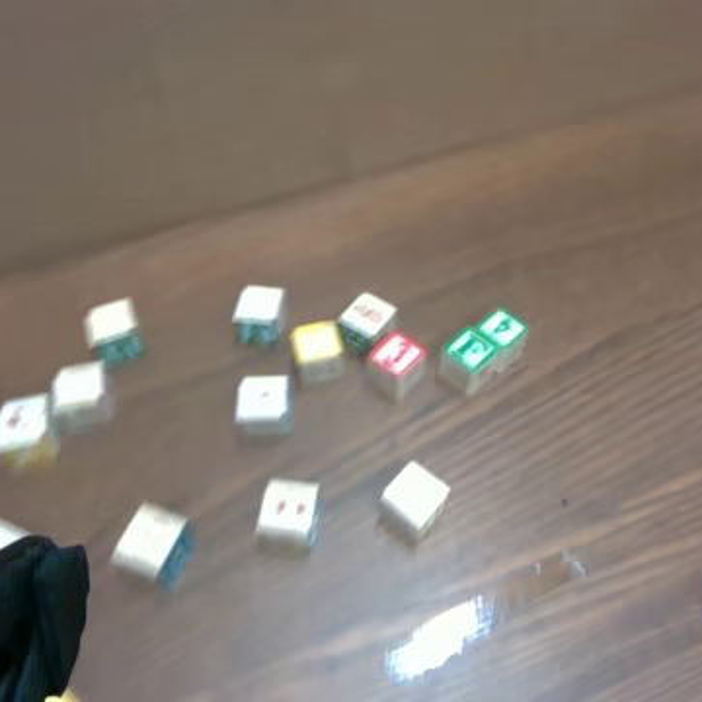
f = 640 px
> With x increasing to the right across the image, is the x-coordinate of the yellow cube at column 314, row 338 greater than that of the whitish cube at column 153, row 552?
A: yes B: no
A
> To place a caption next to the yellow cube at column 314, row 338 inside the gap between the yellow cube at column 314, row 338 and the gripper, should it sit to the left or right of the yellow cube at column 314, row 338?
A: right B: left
A
